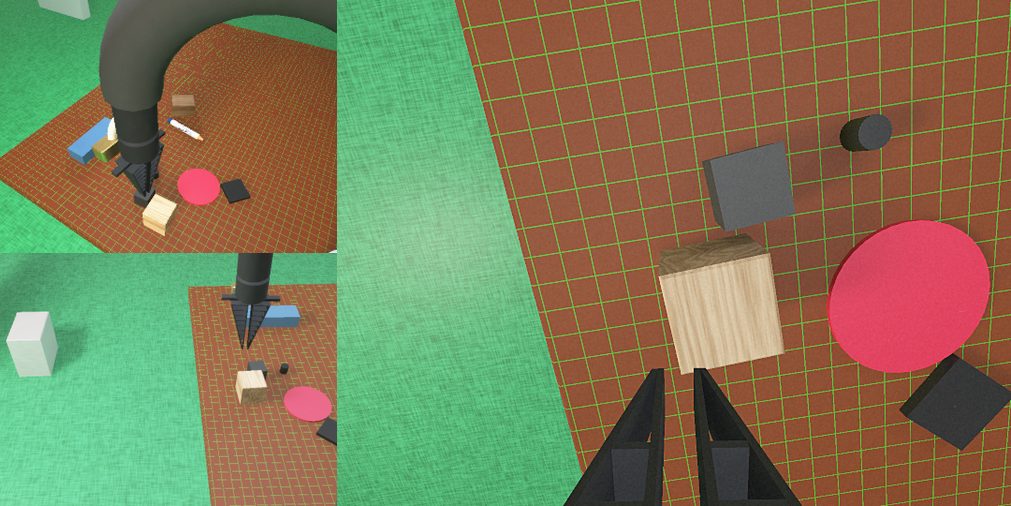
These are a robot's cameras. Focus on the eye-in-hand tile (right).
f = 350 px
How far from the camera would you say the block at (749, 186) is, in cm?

16.3

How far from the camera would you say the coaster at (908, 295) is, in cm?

21.1

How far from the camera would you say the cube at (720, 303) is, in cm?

15.9

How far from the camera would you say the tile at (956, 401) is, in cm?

22.6

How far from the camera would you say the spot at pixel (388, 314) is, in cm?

108.9

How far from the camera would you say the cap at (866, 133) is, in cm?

17.4

